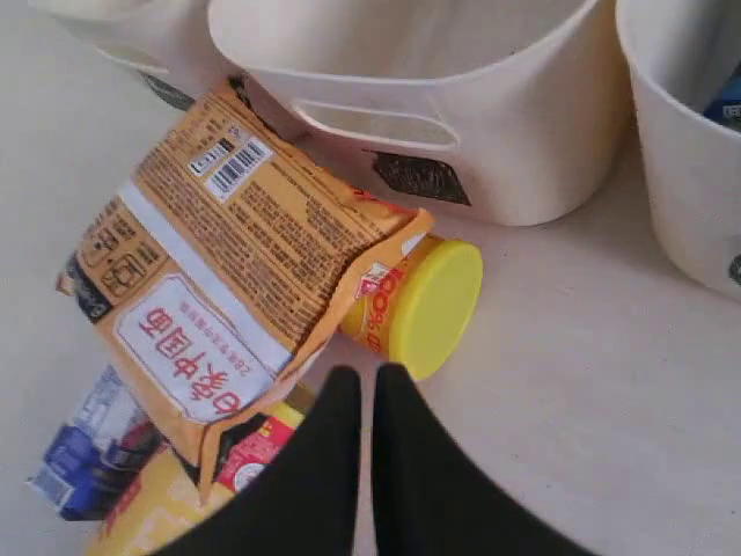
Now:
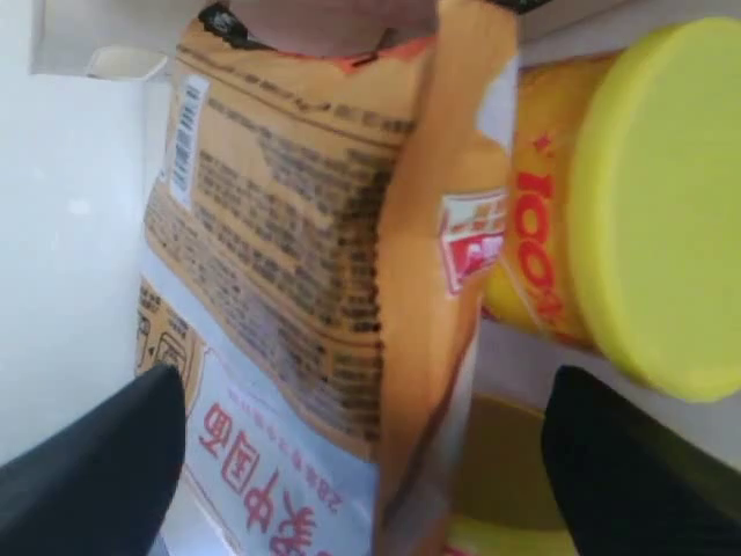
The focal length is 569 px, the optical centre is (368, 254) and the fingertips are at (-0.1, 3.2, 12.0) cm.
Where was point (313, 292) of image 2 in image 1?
[307, 274]
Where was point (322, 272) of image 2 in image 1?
[318, 268]
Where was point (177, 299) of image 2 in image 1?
[167, 240]
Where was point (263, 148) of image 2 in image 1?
[308, 206]
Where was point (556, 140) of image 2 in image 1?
[410, 261]
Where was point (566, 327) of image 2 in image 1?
[378, 332]
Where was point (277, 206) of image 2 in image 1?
[302, 232]
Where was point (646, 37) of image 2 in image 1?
[451, 240]
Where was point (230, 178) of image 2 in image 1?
[271, 205]
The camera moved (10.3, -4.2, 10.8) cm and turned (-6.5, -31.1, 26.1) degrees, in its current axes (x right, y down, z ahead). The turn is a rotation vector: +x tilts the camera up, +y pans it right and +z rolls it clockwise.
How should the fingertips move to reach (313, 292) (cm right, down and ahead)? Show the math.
Match in image 1: (307, 274)
Lens distortion: small
With the camera's turn undone = (307, 274) rotated by (6.5, 31.1, -26.1) degrees = (623, 160)
Disparity in x = 623 - 313 = 310 px
Pixels from centre = 623 - 368 = 255 px
Depth = (focal length × move right - pixels from centre × move ahead) / disparity = (569 × 10.3 - 255 × 10.8) / 310 = (5860.7 - 2754) / 310 = 3106.7 / 310 = 10.0 cm
Right of the camera = (x - centre x) × depth / focal length = (313 - 368) × 10.0 / 569 = -1.0 cm
Down from the camera = (y - centre y) × depth / focal length = (292 - 254) × 10.0 / 569 = 0.7 cm
Offset = (right, down, depth) - fingertips = (-1.0, 0.7, 10.0) - (-0.1, 3.2, 12.0) = (-0.9, -2.5, -2.0) cm
Between the fingers? no
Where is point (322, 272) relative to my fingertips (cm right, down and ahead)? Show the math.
Match in image 1: (318, 268)
Lens distortion: small
With the camera's turn undone = (318, 268) rotated by (6.5, 31.1, -26.1) degrees = (632, 149)
Disparity in x = 632 - 322 = 310 px
Pixels from centre = 632 - 368 = 264 px
Depth = (focal length × move right - pixels from centre × move ahead) / disparity = (569 × 10.3 - 264 × 10.8) / 310 = (5860.7 - 2851.2) / 310 = 3009.5 / 310 = 9.7 cm
Right of the camera = (x - centre x) × depth / focal length = (322 - 368) × 9.7 / 569 = -0.8 cm
Down from the camera = (y - centre y) × depth / focal length = (272 - 254) × 9.7 / 569 = 0.3 cm
Offset = (right, down, depth) - fingertips = (-0.8, 0.3, 9.7) - (-0.1, 3.2, 12.0) = (-0.7, -2.9, -2.3) cm
Between the fingers? no
